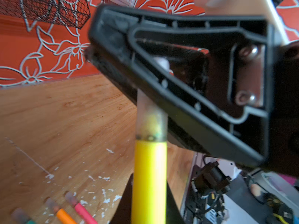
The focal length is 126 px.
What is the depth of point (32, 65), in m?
0.511
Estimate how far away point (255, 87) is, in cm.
5.7
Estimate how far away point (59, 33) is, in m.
0.525
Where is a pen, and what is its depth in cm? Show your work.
Pixel: (148, 160)
Edges: (134, 156), (167, 157)
Apparent span = sqrt((167 - 134)^2 + (157 - 156)^2) = 33 px
Actual span: about 1.4 cm
Depth = focal length * actual span / apparent span = 126 * 1.4 / 33 = 5.3 cm
